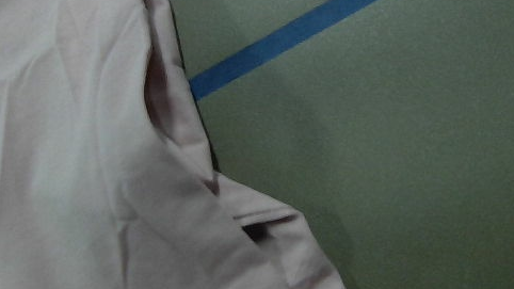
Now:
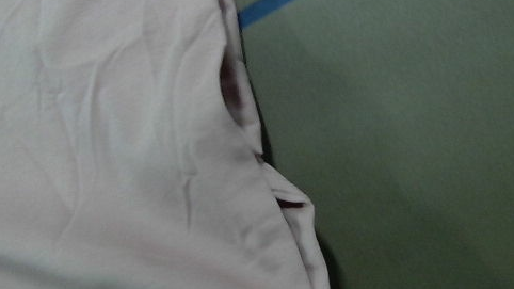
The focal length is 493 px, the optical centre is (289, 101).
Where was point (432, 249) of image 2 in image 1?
out of view
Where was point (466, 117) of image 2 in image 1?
out of view
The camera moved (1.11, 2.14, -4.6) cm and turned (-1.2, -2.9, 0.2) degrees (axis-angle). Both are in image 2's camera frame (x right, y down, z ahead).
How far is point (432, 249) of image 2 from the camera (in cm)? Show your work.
Same point in image 1: out of view, so can't triangulate
Estimated depth ≈ 20.1 cm
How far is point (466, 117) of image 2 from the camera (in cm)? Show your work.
Same point in image 1: out of view, so can't triangulate
Estimated depth ≈ 20.7 cm
